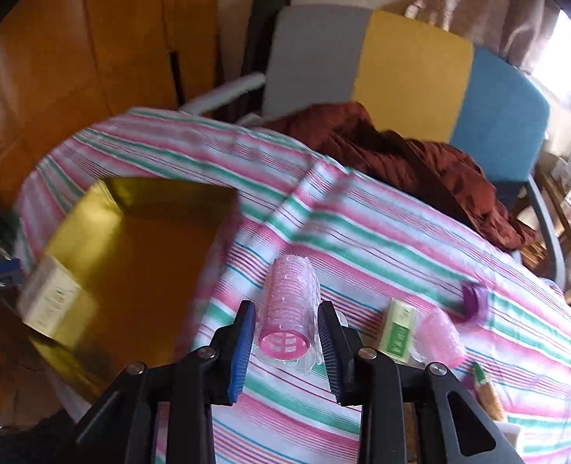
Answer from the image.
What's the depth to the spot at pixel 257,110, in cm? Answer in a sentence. Seen from the camera, the spot at pixel 257,110 lies at a depth of 101.4 centimeters.
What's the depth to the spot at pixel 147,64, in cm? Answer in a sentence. Seen from the camera, the spot at pixel 147,64 lies at a depth of 75.9 centimeters.
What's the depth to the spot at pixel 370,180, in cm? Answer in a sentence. Seen from the camera, the spot at pixel 370,180 lies at a depth of 39.1 centimeters.
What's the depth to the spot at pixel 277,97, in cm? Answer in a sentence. Seen from the camera, the spot at pixel 277,97 lies at a depth of 89.2 centimeters.
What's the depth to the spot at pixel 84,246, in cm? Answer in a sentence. Seen from the camera, the spot at pixel 84,246 lies at a depth of 28.5 centimeters.
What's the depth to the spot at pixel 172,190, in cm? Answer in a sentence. Seen from the camera, the spot at pixel 172,190 lies at a depth of 30.5 centimeters.
